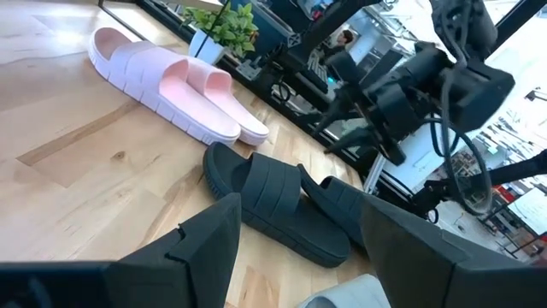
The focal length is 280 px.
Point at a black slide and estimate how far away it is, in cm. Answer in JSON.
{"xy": [279, 213], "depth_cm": 33.0}
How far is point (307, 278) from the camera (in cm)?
34.4
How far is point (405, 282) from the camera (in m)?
0.075
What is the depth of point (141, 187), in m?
0.286
